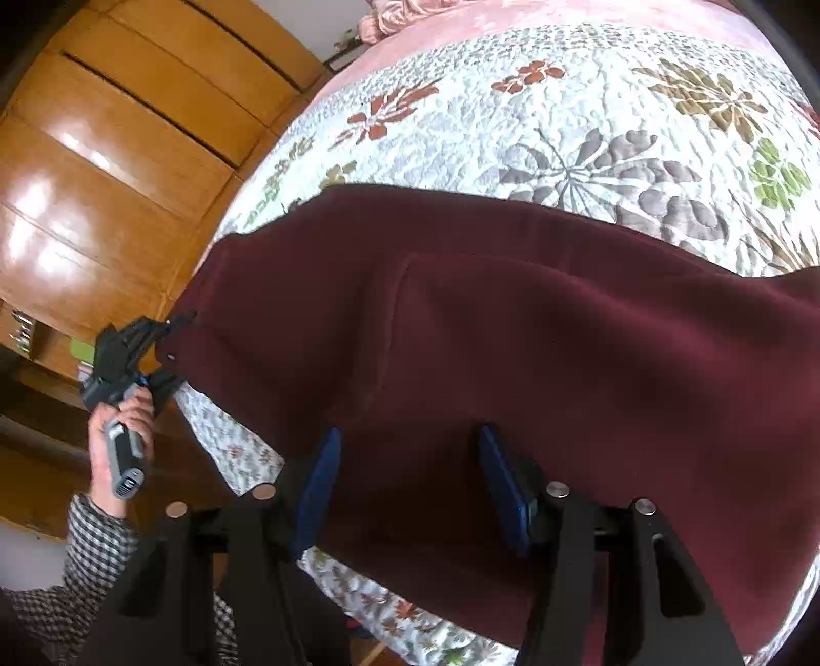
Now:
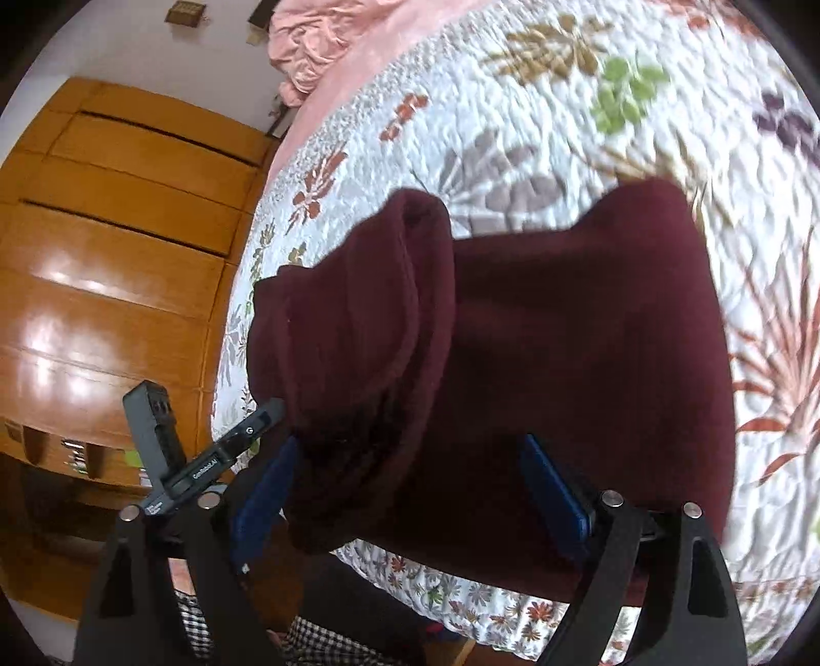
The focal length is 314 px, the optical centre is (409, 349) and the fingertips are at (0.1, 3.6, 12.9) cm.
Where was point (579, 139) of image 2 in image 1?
[738, 192]
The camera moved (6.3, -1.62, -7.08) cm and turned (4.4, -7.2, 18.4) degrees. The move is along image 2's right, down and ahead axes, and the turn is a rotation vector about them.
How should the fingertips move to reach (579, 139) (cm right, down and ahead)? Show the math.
In image 1: (738, 192)
Lens distortion: too large to triangulate
Depth ≈ 14.4 cm
Right of the camera ≈ 10.8 cm
Down from the camera ≈ -13.3 cm
Offset = (right, down, depth) - fingertips = (10.8, -13.3, 14.4) - (0.1, 3.6, 12.9) = (10.7, -16.9, 1.5) cm
Would the fingertips close on that exact spot? no
